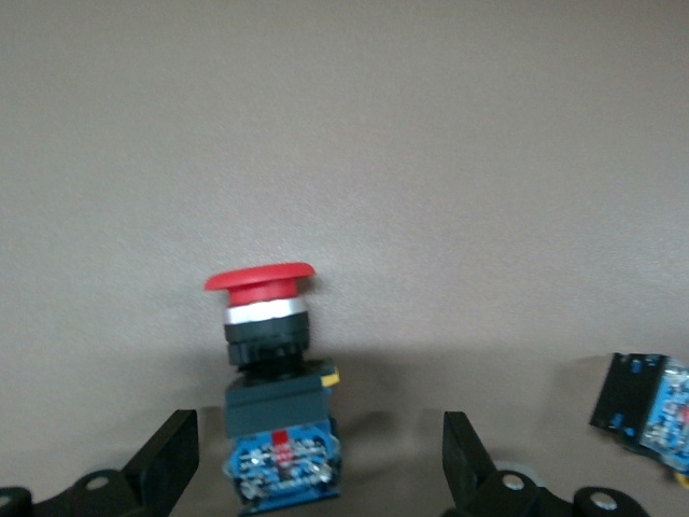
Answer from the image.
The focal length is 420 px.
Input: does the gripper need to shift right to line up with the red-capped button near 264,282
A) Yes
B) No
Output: B)
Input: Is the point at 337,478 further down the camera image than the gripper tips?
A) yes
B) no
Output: A)
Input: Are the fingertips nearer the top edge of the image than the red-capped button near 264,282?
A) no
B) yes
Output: A)
